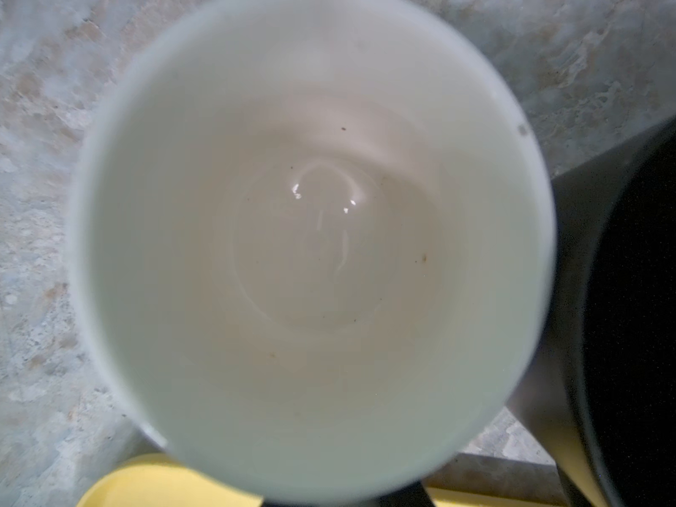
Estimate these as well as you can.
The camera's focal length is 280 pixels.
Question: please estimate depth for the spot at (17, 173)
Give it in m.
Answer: Approximately 0.148 meters

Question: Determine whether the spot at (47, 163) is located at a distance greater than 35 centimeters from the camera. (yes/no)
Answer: No

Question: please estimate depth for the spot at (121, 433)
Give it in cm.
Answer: Approximately 14.5 centimeters

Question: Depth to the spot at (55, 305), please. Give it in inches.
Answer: Approximately 5.8 inches

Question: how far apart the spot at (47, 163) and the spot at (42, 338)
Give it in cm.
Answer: Approximately 8.2 centimeters

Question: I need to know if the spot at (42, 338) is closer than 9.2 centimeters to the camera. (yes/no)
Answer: No

